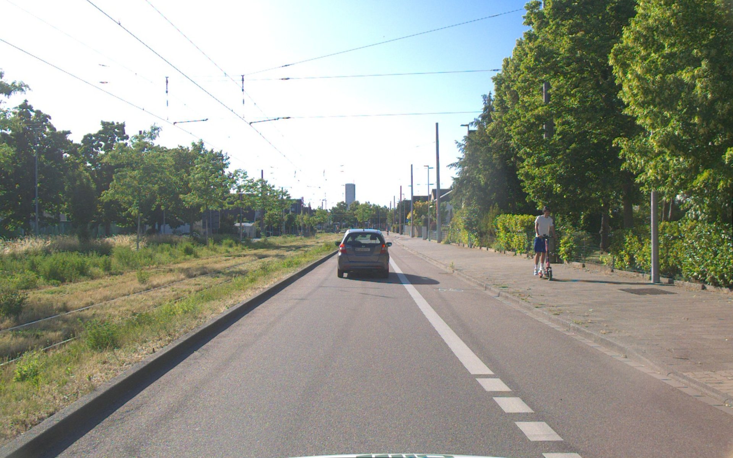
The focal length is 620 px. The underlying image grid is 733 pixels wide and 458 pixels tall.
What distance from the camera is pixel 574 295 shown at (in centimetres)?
1287

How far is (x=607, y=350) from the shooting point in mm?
7797

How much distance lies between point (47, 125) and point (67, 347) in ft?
149

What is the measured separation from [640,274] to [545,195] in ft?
17.4

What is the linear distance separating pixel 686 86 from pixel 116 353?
32.3 feet

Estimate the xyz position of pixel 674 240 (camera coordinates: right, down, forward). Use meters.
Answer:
(7.37, 0.35, 15.07)

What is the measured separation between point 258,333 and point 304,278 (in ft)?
30.9

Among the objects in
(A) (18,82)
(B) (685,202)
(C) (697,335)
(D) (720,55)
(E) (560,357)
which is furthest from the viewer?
(A) (18,82)

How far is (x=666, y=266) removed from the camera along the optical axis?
15596 mm

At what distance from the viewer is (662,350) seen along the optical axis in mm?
7324

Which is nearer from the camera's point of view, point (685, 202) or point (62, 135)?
point (685, 202)

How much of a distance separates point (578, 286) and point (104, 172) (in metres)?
58.3

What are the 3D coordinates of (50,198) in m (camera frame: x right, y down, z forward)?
(-24.33, -1.93, 46.64)

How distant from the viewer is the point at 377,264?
18867mm

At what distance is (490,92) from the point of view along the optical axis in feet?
150

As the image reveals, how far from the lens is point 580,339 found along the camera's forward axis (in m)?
8.63

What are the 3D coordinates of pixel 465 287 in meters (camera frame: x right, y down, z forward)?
(2.43, 1.55, 16.21)

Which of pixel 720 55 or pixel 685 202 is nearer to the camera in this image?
pixel 720 55

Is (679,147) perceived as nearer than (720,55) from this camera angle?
No

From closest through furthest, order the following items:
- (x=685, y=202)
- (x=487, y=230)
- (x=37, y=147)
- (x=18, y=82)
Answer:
1. (x=685, y=202)
2. (x=18, y=82)
3. (x=487, y=230)
4. (x=37, y=147)

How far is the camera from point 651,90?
34.8 ft

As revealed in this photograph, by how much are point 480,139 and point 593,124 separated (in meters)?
20.4

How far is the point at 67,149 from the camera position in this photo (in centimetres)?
4858
